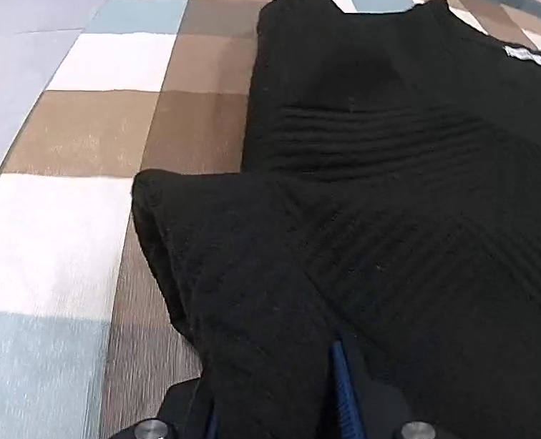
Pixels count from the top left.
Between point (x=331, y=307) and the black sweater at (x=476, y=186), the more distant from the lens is the black sweater at (x=476, y=186).
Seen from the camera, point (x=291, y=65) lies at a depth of twenty-one centimetres.
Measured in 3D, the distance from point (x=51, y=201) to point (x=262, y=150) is nine centimetres.
